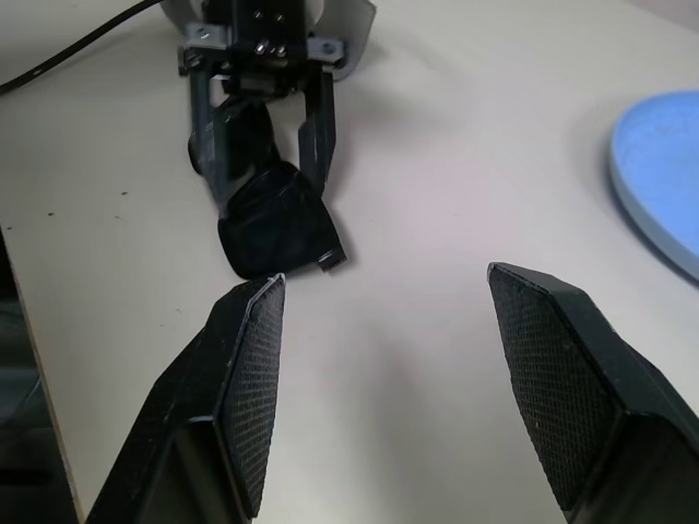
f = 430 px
Pixel (622, 169) and pixel (376, 365): which one is nearer to the camera?
=> Pixel (376, 365).
The blue plate at (661, 164) or pixel (418, 365), farther from camera?
=> The blue plate at (661, 164).
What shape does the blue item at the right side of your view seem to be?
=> Round, with a raised rim
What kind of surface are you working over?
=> I'm working over a smooth, off-white tabletop.
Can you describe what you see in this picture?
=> My open black gripper fingers are over a pale tabletop, with another black robotic gripper at the upper left and part of a blue dish at the right edge.
How far away does pixel (187, 401) sit from the point where this was shot in mm?
=> 61 mm.
What distance separates the blue plate at (661, 164) from pixel (176, 377) in mm?
=> 336 mm.
